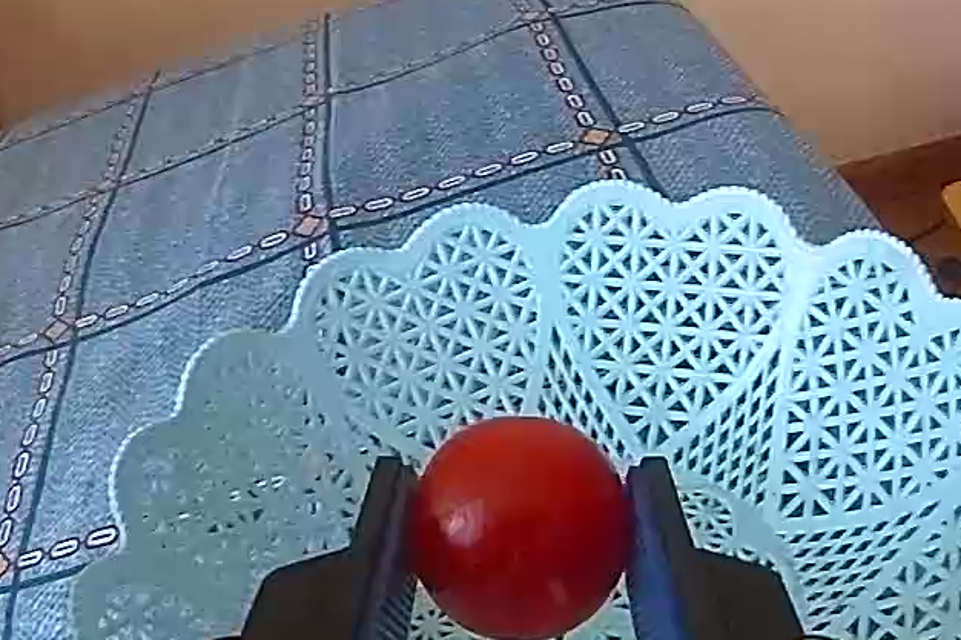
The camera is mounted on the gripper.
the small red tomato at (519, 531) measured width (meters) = 0.027
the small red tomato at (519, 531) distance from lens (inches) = 4.2
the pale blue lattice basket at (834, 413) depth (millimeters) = 235
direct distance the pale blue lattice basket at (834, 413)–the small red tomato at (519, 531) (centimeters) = 15.3
